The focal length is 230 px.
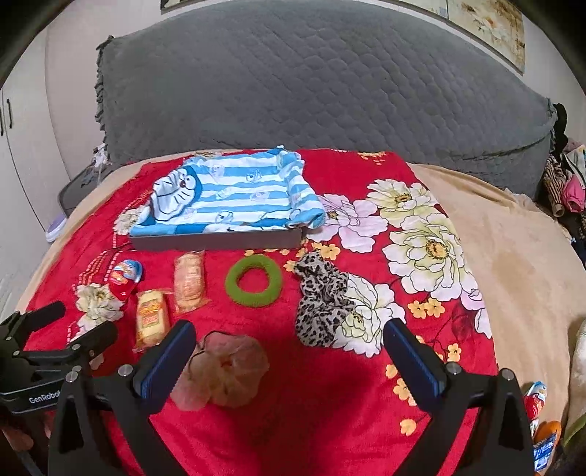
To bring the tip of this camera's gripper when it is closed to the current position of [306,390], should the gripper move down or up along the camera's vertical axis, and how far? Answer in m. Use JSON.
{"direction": "down", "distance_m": 0.097}

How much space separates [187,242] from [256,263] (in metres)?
0.123

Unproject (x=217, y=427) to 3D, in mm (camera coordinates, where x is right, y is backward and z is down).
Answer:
(-72, -163, 168)

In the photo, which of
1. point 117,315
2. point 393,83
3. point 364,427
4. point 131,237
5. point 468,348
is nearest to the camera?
point 364,427

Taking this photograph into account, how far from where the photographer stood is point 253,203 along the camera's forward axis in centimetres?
41.6

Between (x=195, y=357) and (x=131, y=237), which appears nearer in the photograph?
(x=195, y=357)

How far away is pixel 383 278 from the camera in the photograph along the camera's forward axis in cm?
28.4

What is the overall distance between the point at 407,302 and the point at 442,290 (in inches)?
2.16

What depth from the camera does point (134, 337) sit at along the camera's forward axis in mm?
229

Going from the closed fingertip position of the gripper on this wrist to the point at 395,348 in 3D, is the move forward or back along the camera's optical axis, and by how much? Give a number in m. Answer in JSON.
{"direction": "back", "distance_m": 0.038}

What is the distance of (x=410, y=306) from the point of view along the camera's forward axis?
25.0cm

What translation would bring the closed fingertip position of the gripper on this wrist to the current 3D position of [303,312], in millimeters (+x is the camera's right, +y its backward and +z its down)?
(11, -106, 24)

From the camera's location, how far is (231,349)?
0.202 meters

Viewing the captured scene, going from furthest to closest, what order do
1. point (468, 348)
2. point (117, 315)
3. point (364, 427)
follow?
point (117, 315)
point (468, 348)
point (364, 427)

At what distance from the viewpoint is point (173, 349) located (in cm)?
8.1

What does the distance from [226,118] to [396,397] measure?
31.12 inches

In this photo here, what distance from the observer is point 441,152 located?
2.014 ft

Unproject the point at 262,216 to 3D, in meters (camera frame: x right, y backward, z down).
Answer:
(-0.052, -0.387, -0.068)

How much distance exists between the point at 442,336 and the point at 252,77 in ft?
2.531

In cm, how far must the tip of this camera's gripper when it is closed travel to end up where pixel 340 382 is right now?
12.3

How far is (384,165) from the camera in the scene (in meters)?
0.498

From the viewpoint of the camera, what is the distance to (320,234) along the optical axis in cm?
33.7

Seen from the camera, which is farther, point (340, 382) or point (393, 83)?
point (393, 83)

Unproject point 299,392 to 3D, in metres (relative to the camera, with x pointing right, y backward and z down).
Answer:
(0.008, -0.193, 0.135)

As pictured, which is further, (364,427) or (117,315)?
(117,315)

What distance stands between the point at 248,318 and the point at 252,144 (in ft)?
1.965

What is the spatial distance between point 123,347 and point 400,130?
873mm
